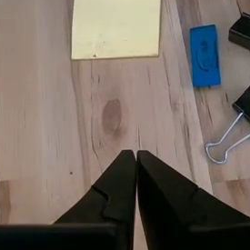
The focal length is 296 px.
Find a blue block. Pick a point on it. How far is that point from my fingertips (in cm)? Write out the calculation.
Where the fingertips would meet: at (138, 161), depth ≈ 10.9 cm
Blue block: at (205, 55), depth ≈ 21.4 cm
Forward = object depth - fingertip depth = 21.4 - 10.9 = 10.5 cm
Right of the fingertips ≈ 5.9 cm
Down from the fingertips ≈ -5.9 cm
Straight-line distance = √(forward² + right² + down²) = √(10.5² + 5.9² + (-5.9)²) = 13.4 cm
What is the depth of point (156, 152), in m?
0.215
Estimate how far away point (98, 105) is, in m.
0.241
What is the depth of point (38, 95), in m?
0.263
